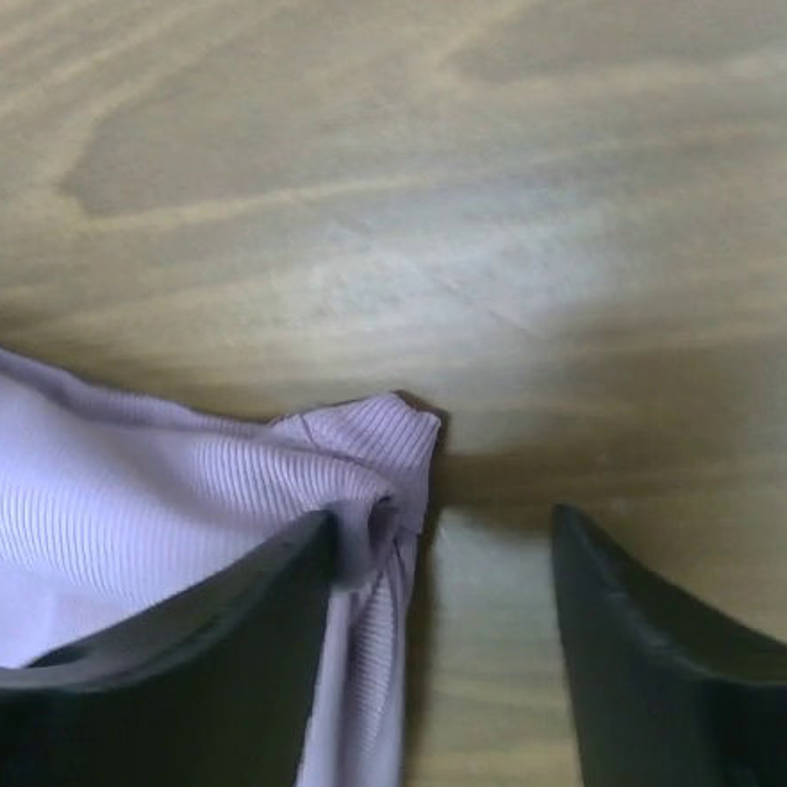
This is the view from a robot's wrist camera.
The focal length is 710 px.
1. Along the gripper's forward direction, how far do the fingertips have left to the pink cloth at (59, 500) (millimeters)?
roughly 7 millimeters
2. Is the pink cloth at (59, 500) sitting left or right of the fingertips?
left
